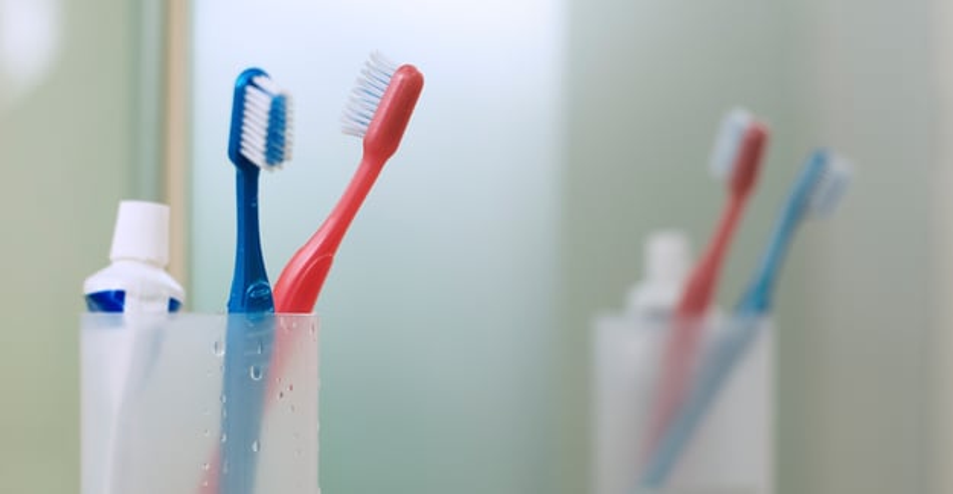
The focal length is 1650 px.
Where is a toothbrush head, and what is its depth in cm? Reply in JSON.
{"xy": [381, 104], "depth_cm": 52.9}
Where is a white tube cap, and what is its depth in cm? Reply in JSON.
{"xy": [142, 232], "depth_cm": 51.8}
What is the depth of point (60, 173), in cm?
56.4
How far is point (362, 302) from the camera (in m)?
0.59
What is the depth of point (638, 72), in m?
0.70
